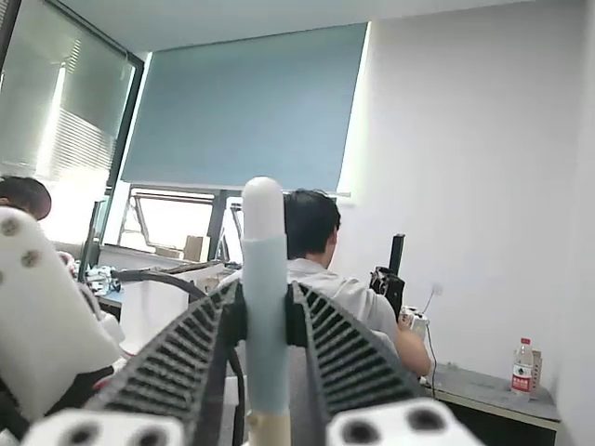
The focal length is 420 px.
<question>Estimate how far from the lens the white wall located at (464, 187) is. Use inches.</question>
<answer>About 71.1 in.</answer>
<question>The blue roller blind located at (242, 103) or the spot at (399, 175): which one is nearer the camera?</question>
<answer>The spot at (399, 175).</answer>
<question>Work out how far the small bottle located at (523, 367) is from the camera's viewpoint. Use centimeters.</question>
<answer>About 152.1 cm.</answer>
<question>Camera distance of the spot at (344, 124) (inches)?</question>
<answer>About 83.7 in.</answer>
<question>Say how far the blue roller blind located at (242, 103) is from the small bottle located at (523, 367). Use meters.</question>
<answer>About 1.908 m.</answer>
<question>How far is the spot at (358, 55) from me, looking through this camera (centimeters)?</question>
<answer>About 216.4 cm.</answer>
